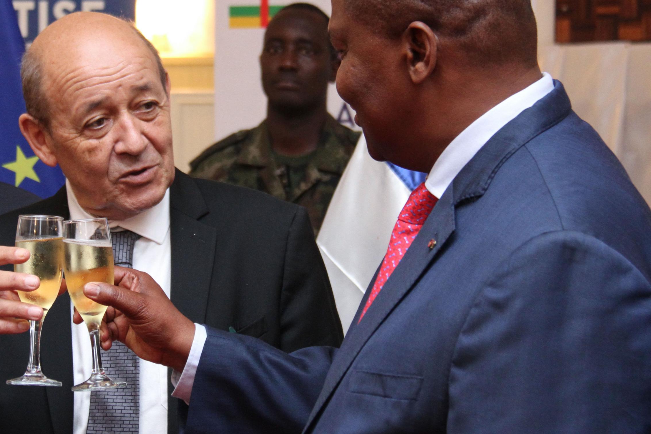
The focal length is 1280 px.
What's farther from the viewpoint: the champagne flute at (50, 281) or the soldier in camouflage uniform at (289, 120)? soldier in camouflage uniform
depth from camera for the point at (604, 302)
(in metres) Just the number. 1.02
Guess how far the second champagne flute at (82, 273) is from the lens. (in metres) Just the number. 1.34
